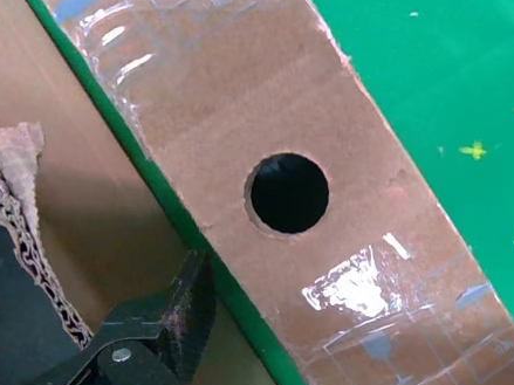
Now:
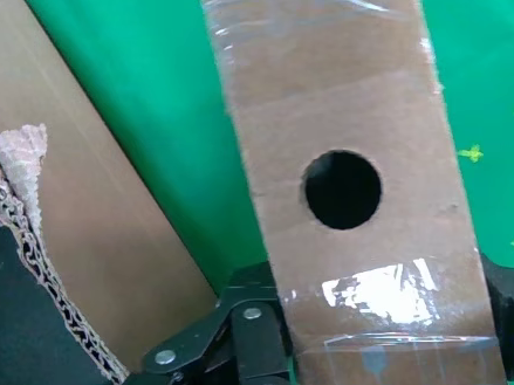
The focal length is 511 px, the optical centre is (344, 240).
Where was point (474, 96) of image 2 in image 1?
[477, 93]
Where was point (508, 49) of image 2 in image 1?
[511, 46]
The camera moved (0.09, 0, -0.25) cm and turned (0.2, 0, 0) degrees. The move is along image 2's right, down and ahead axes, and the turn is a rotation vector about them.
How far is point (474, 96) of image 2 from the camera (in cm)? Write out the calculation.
Match in image 1: (477, 93)
Lens distortion: small
Corrected for the turn = (477, 93) rotated by (-0.2, 0, 0) degrees = (477, 95)
Disparity in x = 477 − 474 = 3 px, too small to triangulate
Depth by eye ≈ 37.8 cm
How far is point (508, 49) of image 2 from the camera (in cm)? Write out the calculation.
Match in image 1: (511, 46)
Lens distortion: small
Corrected for the turn = (511, 46) rotated by (-0.2, 0, 0) degrees = (511, 48)
Disparity in x = 511 − 508 = 3 px, too small to triangulate
Depth by eye ≈ 37.6 cm
